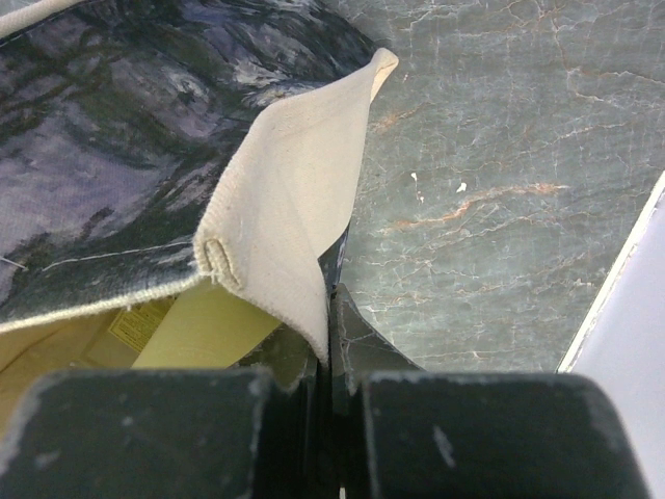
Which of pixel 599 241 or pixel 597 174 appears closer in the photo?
pixel 597 174

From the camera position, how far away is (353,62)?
31.7 cm

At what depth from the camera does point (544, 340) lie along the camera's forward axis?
0.472 metres

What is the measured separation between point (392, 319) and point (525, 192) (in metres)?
0.189

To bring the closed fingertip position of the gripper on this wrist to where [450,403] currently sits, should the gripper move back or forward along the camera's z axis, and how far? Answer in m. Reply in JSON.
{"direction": "back", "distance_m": 0.117}

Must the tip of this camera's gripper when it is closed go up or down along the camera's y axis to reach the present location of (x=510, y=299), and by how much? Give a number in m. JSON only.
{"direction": "down", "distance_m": 0.037}

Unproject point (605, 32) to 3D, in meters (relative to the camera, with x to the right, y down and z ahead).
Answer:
(0.218, -0.174, 0.321)

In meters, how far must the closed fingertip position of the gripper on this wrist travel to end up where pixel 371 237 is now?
0.260

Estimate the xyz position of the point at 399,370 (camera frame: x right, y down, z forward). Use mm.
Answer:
(12, 22, 74)

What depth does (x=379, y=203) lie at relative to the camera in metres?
0.387

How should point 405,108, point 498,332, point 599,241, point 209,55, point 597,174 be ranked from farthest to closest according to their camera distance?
1. point 498,332
2. point 599,241
3. point 597,174
4. point 405,108
5. point 209,55

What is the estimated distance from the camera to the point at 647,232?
406 mm

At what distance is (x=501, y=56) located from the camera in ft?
1.075

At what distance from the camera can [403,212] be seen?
39.2 centimetres

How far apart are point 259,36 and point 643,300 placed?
1.536 ft

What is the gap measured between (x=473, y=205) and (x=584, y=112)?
12.0 centimetres

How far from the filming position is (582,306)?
44.9 centimetres

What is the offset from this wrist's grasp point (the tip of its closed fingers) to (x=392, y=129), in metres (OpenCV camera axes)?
(0.054, -0.123, 0.205)

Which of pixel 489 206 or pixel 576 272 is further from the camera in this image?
pixel 576 272

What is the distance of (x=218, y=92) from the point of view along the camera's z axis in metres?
0.309

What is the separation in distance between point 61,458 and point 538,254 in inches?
17.77

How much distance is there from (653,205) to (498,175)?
0.162m

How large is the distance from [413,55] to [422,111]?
0.149 ft

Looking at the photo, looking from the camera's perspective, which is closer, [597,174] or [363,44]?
[363,44]

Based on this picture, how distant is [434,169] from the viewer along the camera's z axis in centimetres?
37.2

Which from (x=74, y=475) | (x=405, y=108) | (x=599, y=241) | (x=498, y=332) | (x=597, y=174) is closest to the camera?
(x=74, y=475)

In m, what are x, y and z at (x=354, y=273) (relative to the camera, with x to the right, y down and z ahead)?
(0.024, 0.024, 0.424)
